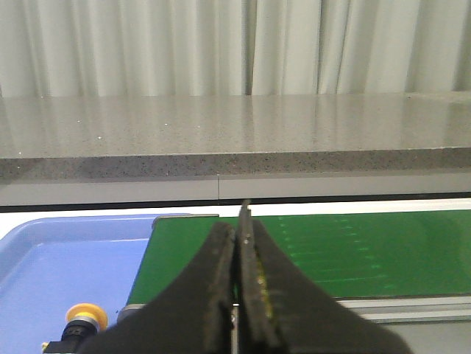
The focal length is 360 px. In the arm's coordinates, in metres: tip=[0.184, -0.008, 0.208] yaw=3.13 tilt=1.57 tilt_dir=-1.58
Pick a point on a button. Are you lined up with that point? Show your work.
Button: pixel (83, 321)
Spot straight below the gripper: below the picture
Error right in the picture ~ -0.131 m
Error up in the picture ~ 0.161 m
Picture right, in the arm's axes = (cos(yaw), sin(yaw)) = (cos(3.13), sin(3.13)) = (-1.000, 0.012)
Picture up, in the arm's axes = (-sin(yaw), cos(yaw)) = (-0.012, -1.000)
Move = error right * picture right + error up * picture up = -0.131 * (-1.000, 0.012) + 0.161 * (-0.012, -1.000) = (0.129, -0.163) m
New position = tip + move = (0.184, -0.008) + (0.129, -0.163) = (0.313, -0.171) m
Distance to move = sqrt(0.129**2 + (-0.163)**2) = 0.208 m
Lined up (within 0.02 m)? 0.208 >= 0.02, so no
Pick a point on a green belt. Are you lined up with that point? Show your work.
Green belt: pixel (353, 251)
Spot straight below the gripper: below the picture
Error right in the picture ~ 0.124 m
Error up in the picture ~ 0.214 m
Picture right, in the arm's axes = (cos(yaw), sin(yaw)) = (cos(3.13), sin(3.13)) = (-1.000, 0.012)
Picture up, in the arm's axes = (-sin(yaw), cos(yaw)) = (-0.012, -1.000)
Move = error right * picture right + error up * picture up = 0.124 * (-1.000, 0.012) + 0.214 * (-0.012, -1.000) = (-0.127, -0.213) m
New position = tip + move = (0.184, -0.008) + (-0.127, -0.213) = (0.057, -0.221) m
Distance to move = sqrt((-0.127)**2 + (-0.213)**2) = 0.248 m
Lined up (within 0.02 m)? 0.248 >= 0.02, so no
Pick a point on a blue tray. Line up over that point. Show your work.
Blue tray: pixel (44, 273)
Spot straight below the gripper: below the picture
Error right in the picture ~ -0.221 m
Error up in the picture ~ 0.269 m
Picture right, in the arm's axes = (cos(yaw), sin(yaw)) = (cos(3.13), sin(3.13)) = (-1.000, 0.012)
Picture up, in the arm's axes = (-sin(yaw), cos(yaw)) = (-0.012, -1.000)
Move = error right * picture right + error up * picture up = -0.221 * (-1.000, 0.012) + 0.269 * (-0.012, -1.000) = (0.218, -0.272) m
New position = tip + move = (0.184, -0.008) + (0.218, -0.272) = (0.402, -0.280) m
Distance to move = sqrt(0.218**2 + (-0.272)**2) = 0.349 m
Lined up before the move (within 0.02 m)? 0.349 >= 0.02, so no
